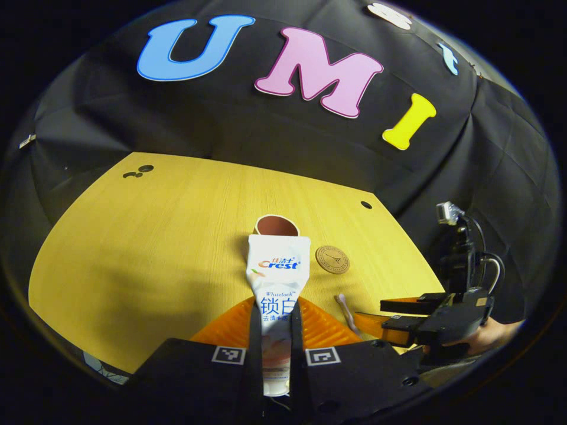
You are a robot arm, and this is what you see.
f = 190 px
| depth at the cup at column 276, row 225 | 34.8 cm |
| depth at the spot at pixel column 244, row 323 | 9.4 cm |
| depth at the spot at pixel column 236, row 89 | 43.4 cm |
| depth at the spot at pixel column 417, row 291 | 41.1 cm |
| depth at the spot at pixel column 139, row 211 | 35.0 cm |
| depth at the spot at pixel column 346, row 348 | 6.2 cm |
